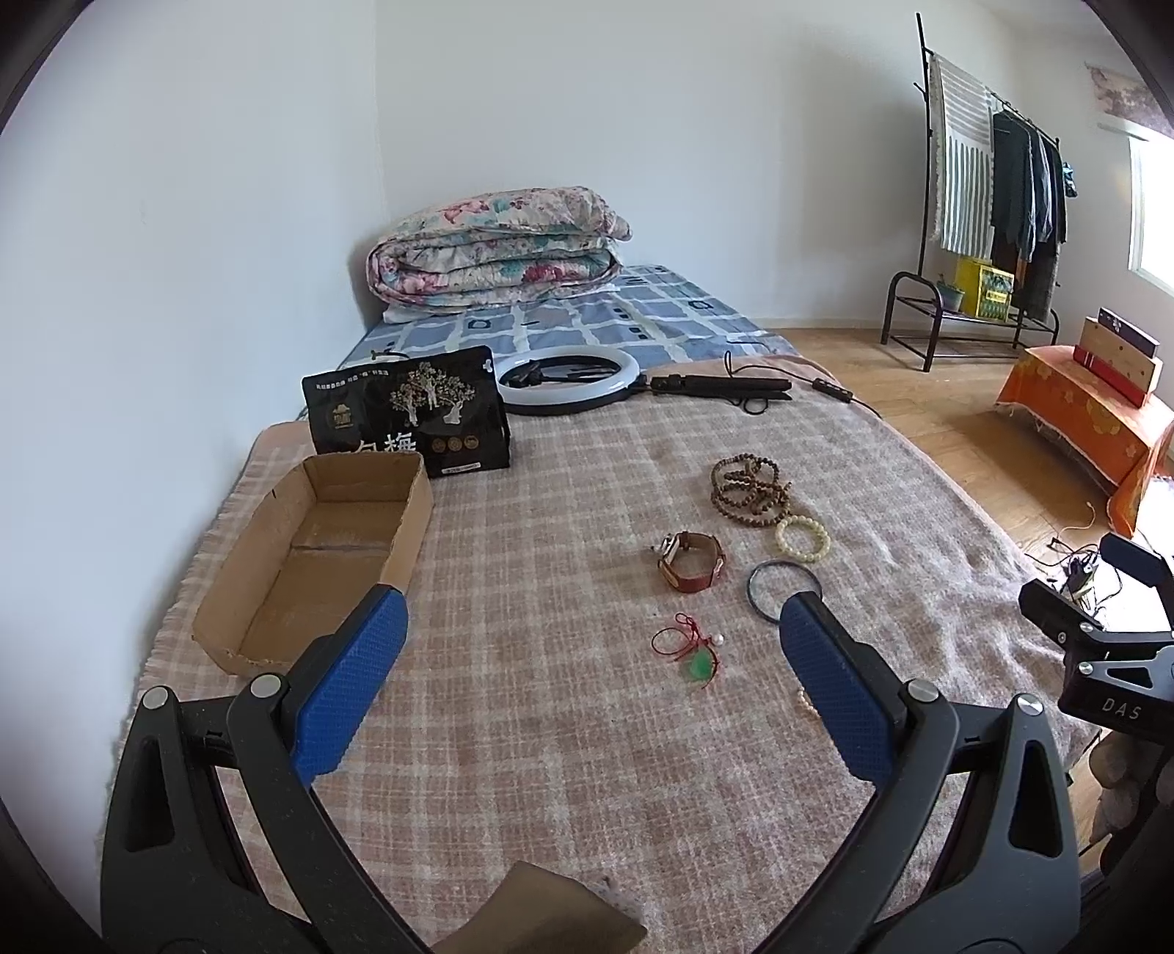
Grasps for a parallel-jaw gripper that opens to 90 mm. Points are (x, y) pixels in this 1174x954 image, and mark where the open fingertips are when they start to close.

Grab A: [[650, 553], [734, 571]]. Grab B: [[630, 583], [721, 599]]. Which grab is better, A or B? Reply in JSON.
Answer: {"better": "A", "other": "slips"}

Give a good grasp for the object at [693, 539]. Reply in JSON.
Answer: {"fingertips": [[646, 559], [734, 570]]}

